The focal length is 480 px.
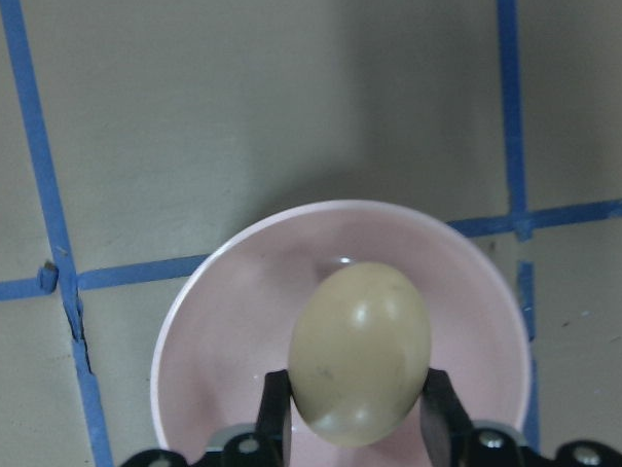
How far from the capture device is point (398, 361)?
0.510 ft

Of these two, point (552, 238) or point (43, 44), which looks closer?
point (43, 44)

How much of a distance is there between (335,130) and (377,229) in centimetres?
6.2

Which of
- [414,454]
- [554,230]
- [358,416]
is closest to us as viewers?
[358,416]

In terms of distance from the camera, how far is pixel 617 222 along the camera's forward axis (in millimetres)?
252

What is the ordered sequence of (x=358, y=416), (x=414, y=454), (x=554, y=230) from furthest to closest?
(x=554, y=230) > (x=414, y=454) > (x=358, y=416)

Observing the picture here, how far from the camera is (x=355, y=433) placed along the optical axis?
0.529 feet

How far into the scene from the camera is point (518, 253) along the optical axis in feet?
0.828

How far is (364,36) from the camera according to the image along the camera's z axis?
232mm

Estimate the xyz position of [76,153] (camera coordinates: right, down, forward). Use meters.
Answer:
(-0.115, -0.039, 0.236)

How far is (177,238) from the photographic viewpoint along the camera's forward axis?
0.244 m

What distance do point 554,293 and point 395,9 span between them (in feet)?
0.558

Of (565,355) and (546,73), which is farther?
(565,355)

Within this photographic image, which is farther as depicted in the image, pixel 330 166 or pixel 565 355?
pixel 565 355

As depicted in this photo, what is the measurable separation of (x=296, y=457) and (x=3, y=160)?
8.04 inches

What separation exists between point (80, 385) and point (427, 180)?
211mm

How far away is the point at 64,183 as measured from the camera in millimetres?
238

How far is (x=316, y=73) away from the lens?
0.234 m

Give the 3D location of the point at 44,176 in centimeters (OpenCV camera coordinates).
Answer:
(-13.1, -2.8, 23.7)

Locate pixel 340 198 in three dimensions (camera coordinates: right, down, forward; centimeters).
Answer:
(1.5, -1.8, 24.4)

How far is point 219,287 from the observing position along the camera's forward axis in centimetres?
20.8

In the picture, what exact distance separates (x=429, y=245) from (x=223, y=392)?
0.396ft

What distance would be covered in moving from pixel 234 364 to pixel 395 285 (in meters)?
0.109
